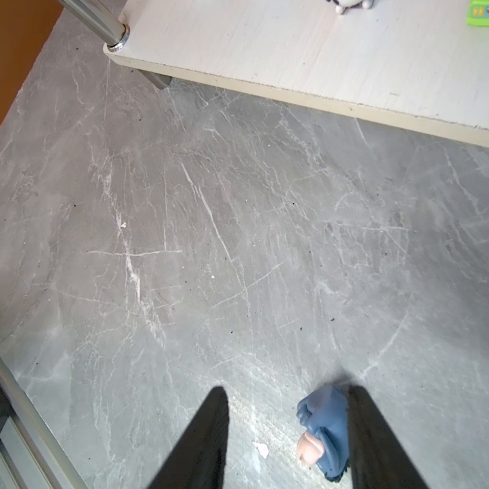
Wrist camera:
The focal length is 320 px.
how far left or right do the fingers have to go to be in line with the grey donkey
right 2.2 centimeters
With 4.3 centimeters more along my pointing direction, would I still be short of the grey donkey?
yes
wrist cam says up or down from the tool axis for the grey donkey?
down
